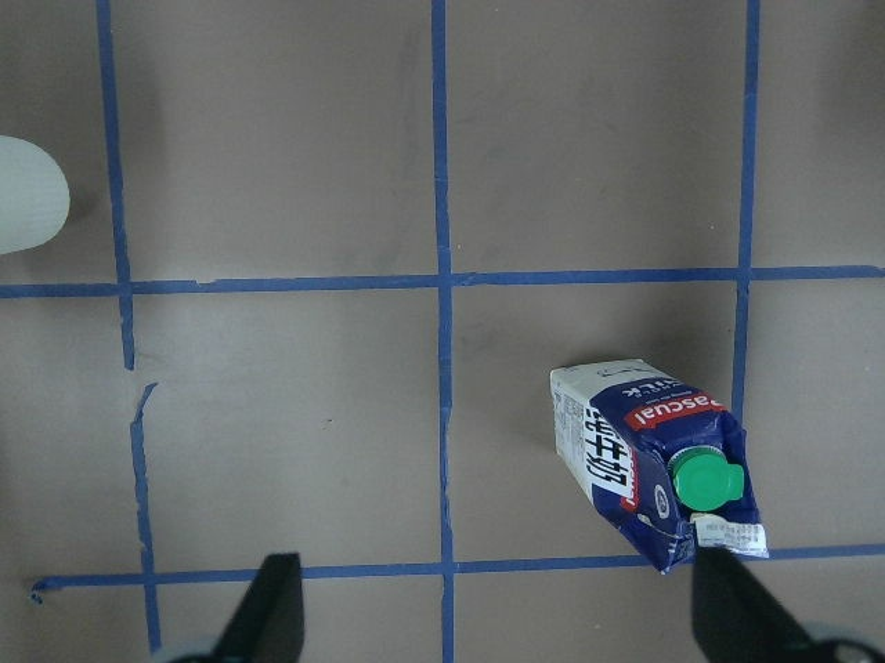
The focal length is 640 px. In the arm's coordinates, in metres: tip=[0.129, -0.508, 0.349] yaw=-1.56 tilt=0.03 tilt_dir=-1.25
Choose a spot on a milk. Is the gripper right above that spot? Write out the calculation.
Milk: at (649, 463)
Going straight down, the gripper lands at: (448, 368)
Gap right in the image ≈ 0.104 m
Gap up in the image ≈ -0.030 m
Image right, in the arm's axes = (cos(yaw), sin(yaw)) = (cos(-1.56), sin(-1.56)) = (0.011, -1.000)
Image up, in the arm's axes = (-sin(yaw), cos(yaw)) = (1.000, 0.011)
Move = gap right · image right + gap up · image up = 0.104 · (0.011, -1.000) + (-0.030) · (1.000, 0.011) = (-0.029, -0.104) m
Target = tip + move = (0.129, -0.508) + (-0.029, -0.104) = (0.100, -0.612) m
Length of the move = √((-0.029)² + (-0.104)²) = 0.108 m
Lined up (within 0.02 m)? 0.108 ≥ 0.02, so no
